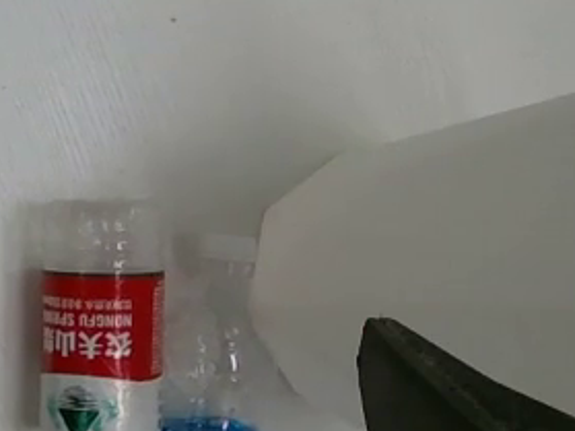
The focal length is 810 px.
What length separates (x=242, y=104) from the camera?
1.596 feet

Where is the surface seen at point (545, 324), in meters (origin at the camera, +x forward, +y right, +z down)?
(0.265, 0.079, 0.034)

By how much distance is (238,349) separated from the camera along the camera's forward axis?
484mm

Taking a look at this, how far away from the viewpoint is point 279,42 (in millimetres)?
499

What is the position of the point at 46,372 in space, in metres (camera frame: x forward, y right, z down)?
(0.388, -0.120, 0.078)

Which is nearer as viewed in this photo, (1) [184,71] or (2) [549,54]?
(1) [184,71]

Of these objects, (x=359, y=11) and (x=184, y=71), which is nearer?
(x=184, y=71)

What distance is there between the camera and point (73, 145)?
433mm

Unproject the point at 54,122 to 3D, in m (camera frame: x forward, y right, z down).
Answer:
(0.428, -0.126, -0.051)

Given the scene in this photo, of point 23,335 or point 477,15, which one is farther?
point 477,15

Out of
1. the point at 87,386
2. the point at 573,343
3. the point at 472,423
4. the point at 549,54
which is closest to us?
the point at 472,423

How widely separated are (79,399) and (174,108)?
17.6 cm

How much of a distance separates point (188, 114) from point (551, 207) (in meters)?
0.241

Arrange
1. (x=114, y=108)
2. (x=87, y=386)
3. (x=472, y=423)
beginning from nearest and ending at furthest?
(x=472, y=423), (x=87, y=386), (x=114, y=108)

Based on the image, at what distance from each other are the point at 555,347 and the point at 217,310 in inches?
9.57

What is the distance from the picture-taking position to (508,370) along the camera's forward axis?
11.17 inches

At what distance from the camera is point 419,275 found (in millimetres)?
332

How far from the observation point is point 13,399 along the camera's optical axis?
41.6cm

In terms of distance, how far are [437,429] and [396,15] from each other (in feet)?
1.521

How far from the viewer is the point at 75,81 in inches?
17.08

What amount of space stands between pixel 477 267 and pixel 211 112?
0.221 m

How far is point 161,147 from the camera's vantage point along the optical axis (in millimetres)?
460

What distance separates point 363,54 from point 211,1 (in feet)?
0.359
